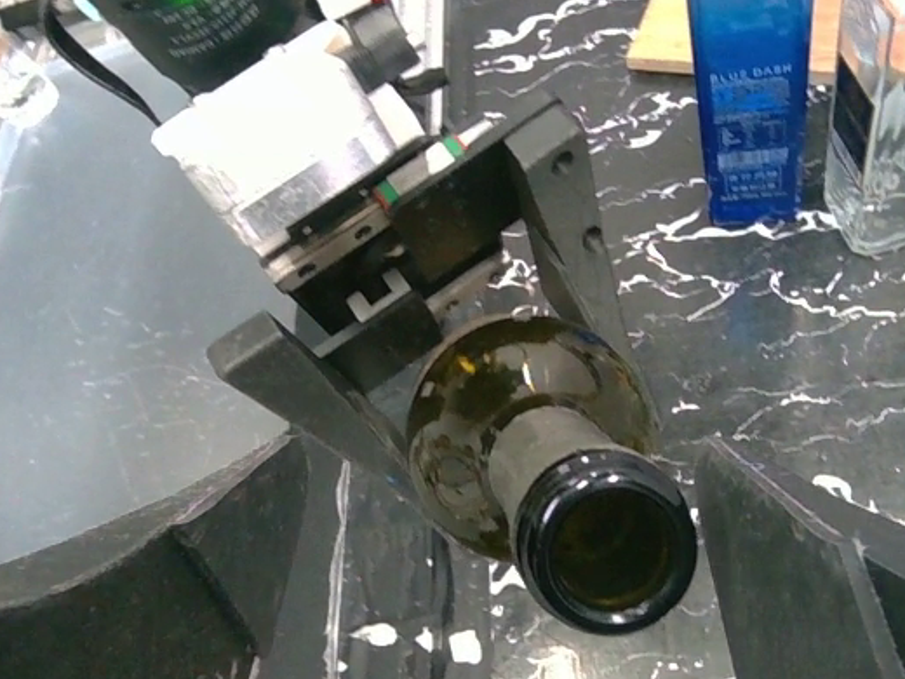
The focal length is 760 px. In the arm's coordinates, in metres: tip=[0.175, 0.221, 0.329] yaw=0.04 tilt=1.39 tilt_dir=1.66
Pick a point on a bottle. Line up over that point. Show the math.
Bottle: at (538, 483)
Spot straight below the gripper: (508, 458)
Gap right in the picture ≈ 0.011 m
Gap up in the picture ≈ -0.015 m
Picture right, in the arm's axes = (cos(yaw), sin(yaw)) = (cos(0.04), sin(0.04)) = (0.999, 0.040)
Picture up, in the arm's axes = (-sin(yaw), cos(yaw)) = (-0.040, 0.999)
Move = gap right × picture right + gap up × picture up = 0.011 × (0.999, 0.040) + (-0.015) × (-0.040, 0.999) = (0.012, -0.015) m
Goal = tip + move = (0.175, 0.221) + (0.012, -0.015) = (0.187, 0.206) m
Length of the move = √(0.012² + (-0.015)²) = 0.019 m
Lined up already (within 0.02 m)? 0.019 < 0.02, so yes
